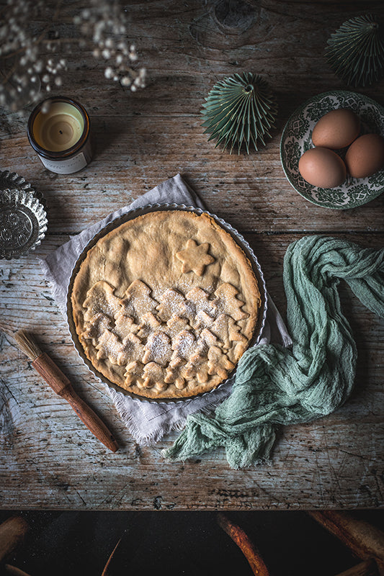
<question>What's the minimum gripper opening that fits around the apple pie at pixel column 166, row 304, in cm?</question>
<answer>21.1 cm</answer>
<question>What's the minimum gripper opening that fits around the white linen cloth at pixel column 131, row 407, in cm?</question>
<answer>25.6 cm</answer>
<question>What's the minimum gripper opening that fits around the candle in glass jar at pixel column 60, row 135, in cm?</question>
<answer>7.0 cm</answer>
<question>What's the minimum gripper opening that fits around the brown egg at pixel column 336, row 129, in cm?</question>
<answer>4.3 cm</answer>
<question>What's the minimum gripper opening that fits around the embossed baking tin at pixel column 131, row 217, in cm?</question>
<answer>22.6 cm</answer>
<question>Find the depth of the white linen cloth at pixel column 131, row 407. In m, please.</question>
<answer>0.672 m</answer>
